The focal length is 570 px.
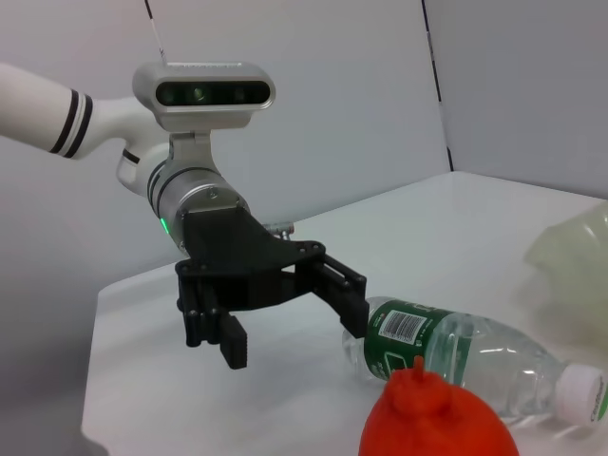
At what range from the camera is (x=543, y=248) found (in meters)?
0.46

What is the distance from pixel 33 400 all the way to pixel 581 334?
819 millimetres

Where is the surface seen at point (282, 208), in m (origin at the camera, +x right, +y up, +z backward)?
(-0.046, 0.034, -0.952)

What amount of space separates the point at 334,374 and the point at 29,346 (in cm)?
62.1

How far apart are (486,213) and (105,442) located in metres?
0.52

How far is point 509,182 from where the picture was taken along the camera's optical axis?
852 millimetres

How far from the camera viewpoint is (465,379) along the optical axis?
0.35 metres

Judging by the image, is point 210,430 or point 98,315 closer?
point 210,430

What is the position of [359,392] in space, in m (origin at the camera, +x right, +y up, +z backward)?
(0.037, -0.122, -0.432)

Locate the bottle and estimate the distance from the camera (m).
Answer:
(465, 347), 0.357 m

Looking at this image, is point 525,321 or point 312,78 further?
point 312,78

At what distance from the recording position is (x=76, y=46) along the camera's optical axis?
811 millimetres

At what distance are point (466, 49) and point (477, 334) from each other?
62.2 cm

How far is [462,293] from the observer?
1.798ft

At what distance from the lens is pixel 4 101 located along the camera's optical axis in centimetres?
46.4

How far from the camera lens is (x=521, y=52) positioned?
75.7 centimetres

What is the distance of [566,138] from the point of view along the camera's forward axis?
726 mm

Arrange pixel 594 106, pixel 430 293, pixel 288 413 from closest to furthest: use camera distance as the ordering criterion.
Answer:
pixel 288 413 < pixel 430 293 < pixel 594 106
